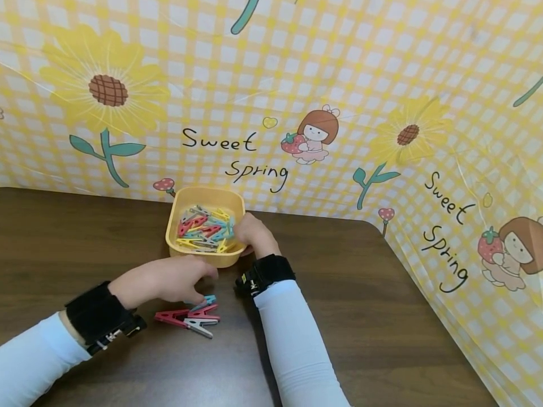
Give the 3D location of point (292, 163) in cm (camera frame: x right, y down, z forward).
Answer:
(5.2, -11.2, 68.5)

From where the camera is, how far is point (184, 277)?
0.388 m

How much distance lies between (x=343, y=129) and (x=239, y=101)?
238mm

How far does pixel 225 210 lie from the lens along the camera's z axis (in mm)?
721

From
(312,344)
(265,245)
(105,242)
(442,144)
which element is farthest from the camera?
(442,144)

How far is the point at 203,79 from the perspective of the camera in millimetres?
470

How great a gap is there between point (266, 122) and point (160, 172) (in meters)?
0.277

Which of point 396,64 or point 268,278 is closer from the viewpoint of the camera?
point 268,278

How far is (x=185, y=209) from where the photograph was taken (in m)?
0.687

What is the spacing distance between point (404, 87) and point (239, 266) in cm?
53.3

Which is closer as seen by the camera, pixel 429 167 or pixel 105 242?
pixel 105 242

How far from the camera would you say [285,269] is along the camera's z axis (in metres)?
0.485

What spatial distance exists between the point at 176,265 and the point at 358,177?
0.525 meters

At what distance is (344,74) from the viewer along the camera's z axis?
0.542 m

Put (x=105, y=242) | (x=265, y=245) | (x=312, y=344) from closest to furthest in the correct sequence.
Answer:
1. (x=312, y=344)
2. (x=265, y=245)
3. (x=105, y=242)

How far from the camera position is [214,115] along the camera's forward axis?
534 mm

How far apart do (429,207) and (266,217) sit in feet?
1.374

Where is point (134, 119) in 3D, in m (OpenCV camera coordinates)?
(-0.255, -0.172, 0.507)

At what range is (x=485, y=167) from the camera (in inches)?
21.05

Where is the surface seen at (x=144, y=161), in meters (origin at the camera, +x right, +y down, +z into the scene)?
(-0.273, -0.101, 0.587)

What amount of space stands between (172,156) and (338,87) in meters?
0.382

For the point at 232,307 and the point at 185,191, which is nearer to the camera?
the point at 232,307

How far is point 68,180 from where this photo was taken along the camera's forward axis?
2.015 ft
